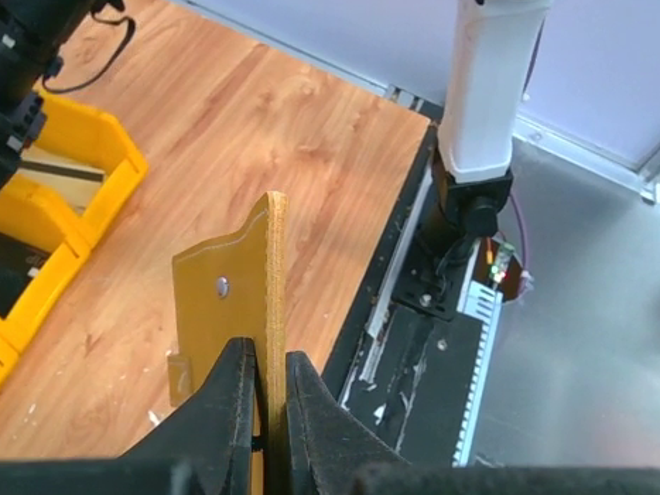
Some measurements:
> Is the surface at x=594, y=260 or is the surface at x=116, y=321 the farther one from the camera? Tell me briefly.
The surface at x=594, y=260 is farther.
> Is the surface at x=474, y=453 or is the surface at x=300, y=218 the farther one from the camera? Tell me briefly.
The surface at x=300, y=218 is farther.
> Is the surface at x=578, y=79 or is the surface at x=380, y=383 the farther one from the camera? Tell me briefly.
The surface at x=578, y=79 is farther.
> Depth reading at the surface at x=529, y=176? Tell me briefly.
About 33.5 inches.
> Could you tell me how far apart the surface at x=529, y=176 and the surface at x=474, y=453 really are? Tell me briefly.
About 16.4 inches apart.
> What's the distance between the surface at x=578, y=79 and the surface at x=116, y=321? Tell me briefly.
I'd say 26.9 inches.
> Let me check the distance from the surface at x=380, y=383 to the surface at x=594, y=260. Tell me briefly.
Just about 14.0 inches.
